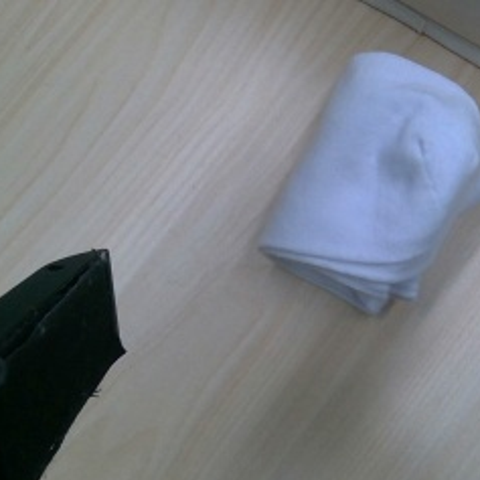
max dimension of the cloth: 3.8 inches
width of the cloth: 2.5 inches
